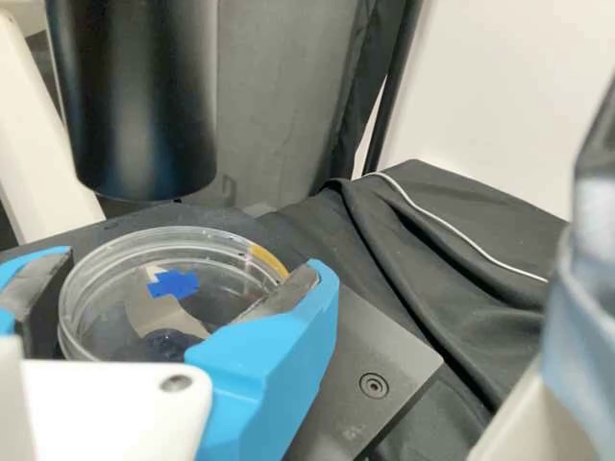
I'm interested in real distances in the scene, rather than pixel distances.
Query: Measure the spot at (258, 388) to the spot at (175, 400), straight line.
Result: 14 mm
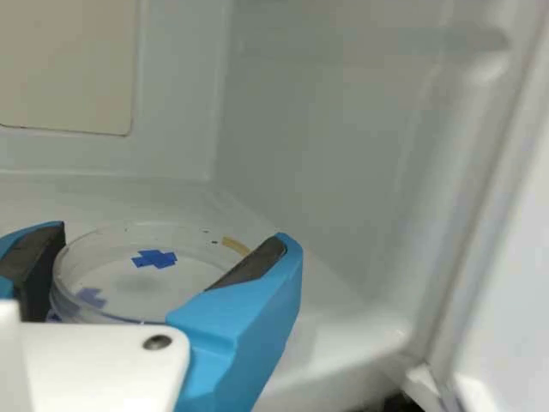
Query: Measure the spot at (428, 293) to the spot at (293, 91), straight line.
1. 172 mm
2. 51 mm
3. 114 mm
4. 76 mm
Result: 1. 172 mm
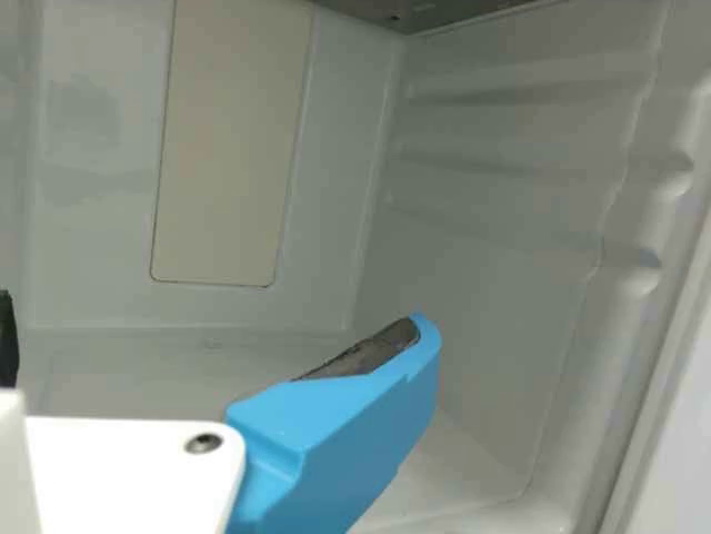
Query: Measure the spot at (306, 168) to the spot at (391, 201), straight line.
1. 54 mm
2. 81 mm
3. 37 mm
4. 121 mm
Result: 2. 81 mm
